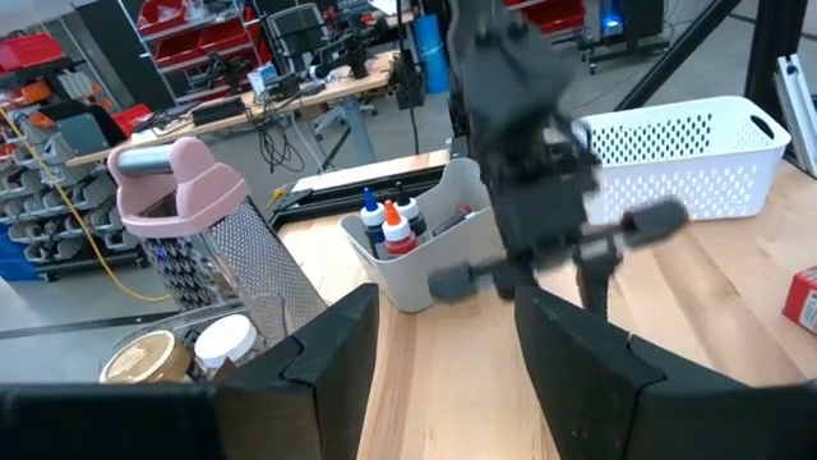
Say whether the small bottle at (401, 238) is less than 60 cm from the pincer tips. yes
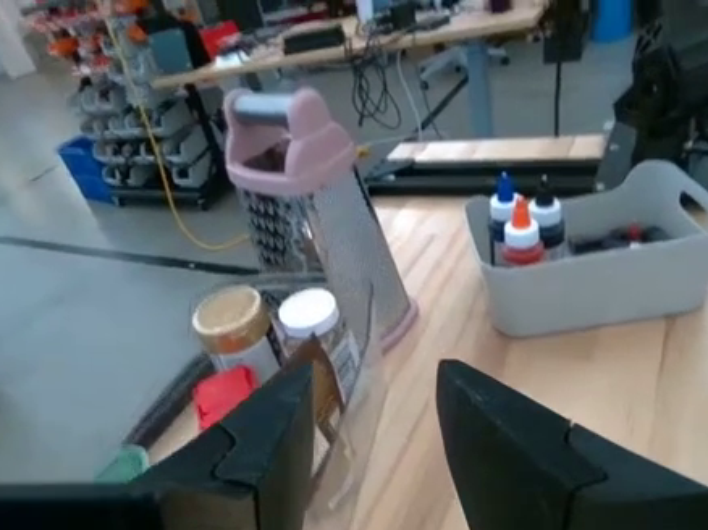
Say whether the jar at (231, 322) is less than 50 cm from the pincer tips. yes
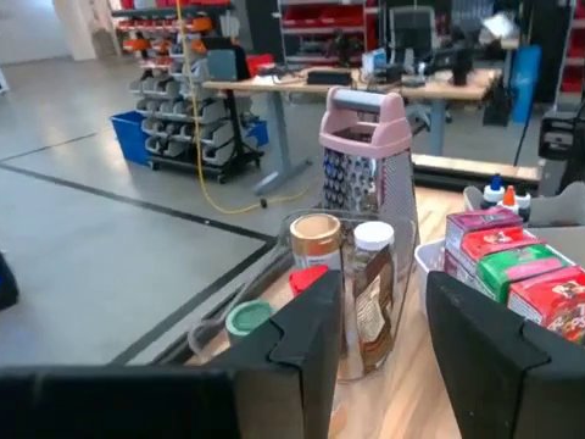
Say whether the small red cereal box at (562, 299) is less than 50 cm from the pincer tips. yes
